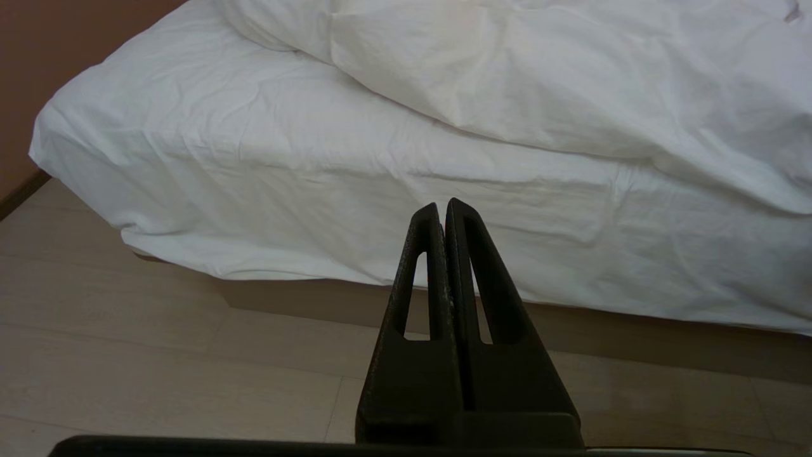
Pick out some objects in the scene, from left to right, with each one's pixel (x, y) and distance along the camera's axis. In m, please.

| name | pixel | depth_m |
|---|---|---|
| white bed | [214, 151] | 0.612 |
| white duvet | [719, 92] | 0.479 |

